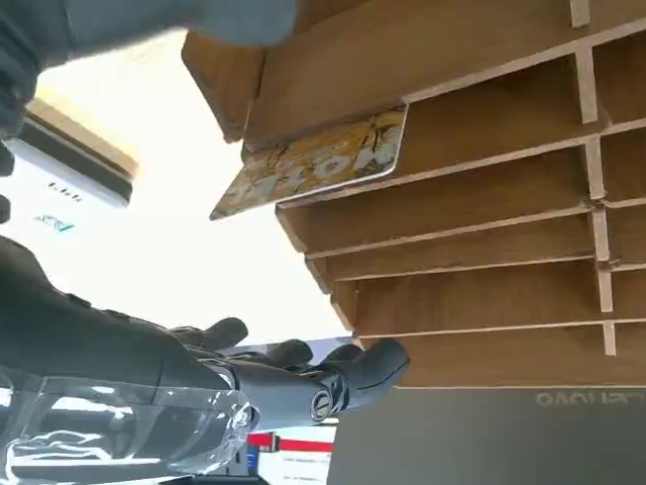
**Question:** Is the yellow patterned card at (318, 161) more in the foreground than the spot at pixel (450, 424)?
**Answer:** yes

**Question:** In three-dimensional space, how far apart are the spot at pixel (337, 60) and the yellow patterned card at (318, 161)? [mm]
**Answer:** 47

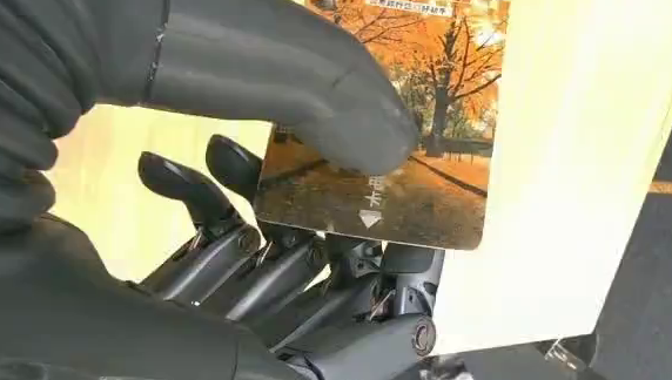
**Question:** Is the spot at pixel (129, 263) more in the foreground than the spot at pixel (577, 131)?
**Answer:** yes

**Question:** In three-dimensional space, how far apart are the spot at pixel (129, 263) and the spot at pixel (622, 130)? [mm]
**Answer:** 392

